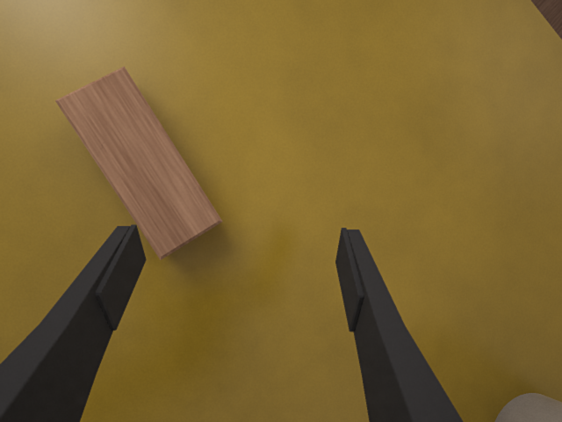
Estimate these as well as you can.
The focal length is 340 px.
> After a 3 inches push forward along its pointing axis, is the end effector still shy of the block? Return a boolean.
false
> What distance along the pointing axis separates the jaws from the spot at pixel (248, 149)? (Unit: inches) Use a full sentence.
Moving straight along its axis, the tool tip reaches the level of the spot at pixel (248, 149) after 2 inches.
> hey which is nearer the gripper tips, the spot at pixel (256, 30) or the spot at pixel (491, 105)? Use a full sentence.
If you compare the spot at pixel (256, 30) and the spot at pixel (491, 105), the one nearest the gripper jaws is the spot at pixel (256, 30).
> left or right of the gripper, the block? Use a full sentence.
To grasp the block, the jaws have to slide left.
